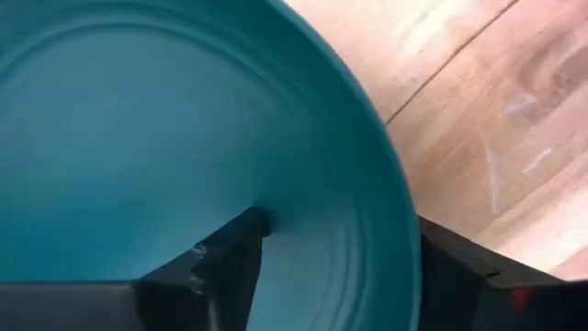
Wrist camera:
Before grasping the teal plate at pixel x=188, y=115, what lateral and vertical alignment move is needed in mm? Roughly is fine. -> left: 47, up: 38
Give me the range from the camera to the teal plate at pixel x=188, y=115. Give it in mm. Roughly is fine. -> 101
